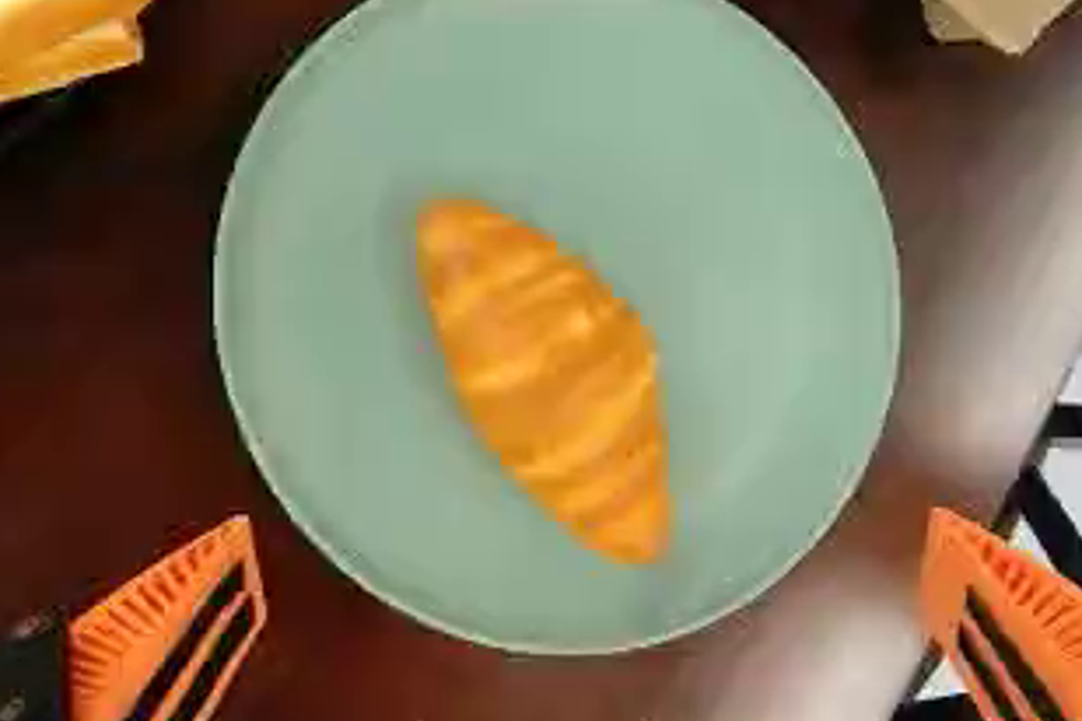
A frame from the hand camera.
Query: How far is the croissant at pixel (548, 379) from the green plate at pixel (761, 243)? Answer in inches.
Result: ~4.5 in
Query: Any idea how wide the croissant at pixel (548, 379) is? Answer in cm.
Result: ~6.6 cm
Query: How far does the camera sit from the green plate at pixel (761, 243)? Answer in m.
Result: ~0.332 m
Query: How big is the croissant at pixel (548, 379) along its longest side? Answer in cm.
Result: ~11.9 cm
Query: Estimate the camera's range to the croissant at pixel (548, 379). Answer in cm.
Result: ~26.9 cm
